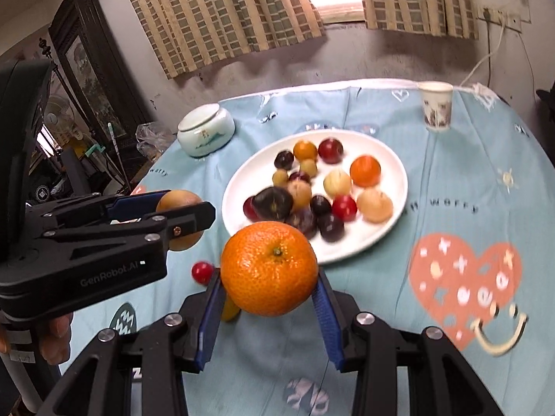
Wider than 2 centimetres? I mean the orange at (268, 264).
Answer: Yes.
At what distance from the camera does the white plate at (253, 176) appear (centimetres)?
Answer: 38.2 centimetres.
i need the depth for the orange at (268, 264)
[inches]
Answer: 3.7 inches.
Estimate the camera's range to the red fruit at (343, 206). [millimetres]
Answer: 265 millimetres.
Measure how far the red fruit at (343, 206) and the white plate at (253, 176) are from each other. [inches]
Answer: 6.7 inches.
